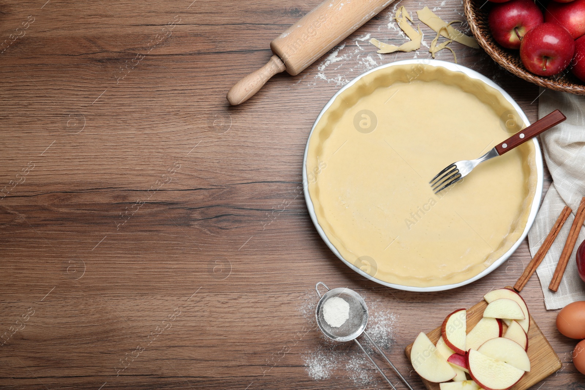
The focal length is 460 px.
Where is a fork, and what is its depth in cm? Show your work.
Pixel: (494, 152)
Endpoints: (431, 186), (563, 114)
Span in the image = sqrt((563 - 431)**2 + (186 - 114)**2) = 150 px
True span ~ 17.7 cm
Distance from the camera = focal length * true span / span in the image = 460 * 17.7 / 150 = 54.3 cm
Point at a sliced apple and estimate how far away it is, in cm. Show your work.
Pixel: (506, 352)
Endpoints: (483, 343), (529, 362)
Span in the image = sqrt((529 - 483)**2 + (362 - 343)**2) = 50 px
True span ~ 5.7 cm
Distance from the camera = focal length * true span / span in the image = 460 * 5.7 / 50 = 52.4 cm
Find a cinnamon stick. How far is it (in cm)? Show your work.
Pixel: (542, 249)
Endpoints: (516, 290), (570, 207)
Span in the image = sqrt((570 - 516)**2 + (290 - 207)**2) = 99 px
True span ~ 12.1 cm
Distance from the camera = focal length * true span / span in the image = 460 * 12.1 / 99 = 56.2 cm
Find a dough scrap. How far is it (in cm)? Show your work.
Pixel: (449, 30)
Endpoints: (416, 11), (478, 48)
Span in the image = sqrt((478 - 416)**2 + (48 - 11)**2) = 72 px
True span ~ 9.4 cm
Distance from the camera = focal length * true span / span in the image = 460 * 9.4 / 72 = 60.1 cm
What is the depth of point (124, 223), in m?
0.61
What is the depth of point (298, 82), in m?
0.61
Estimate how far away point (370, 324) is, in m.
0.58
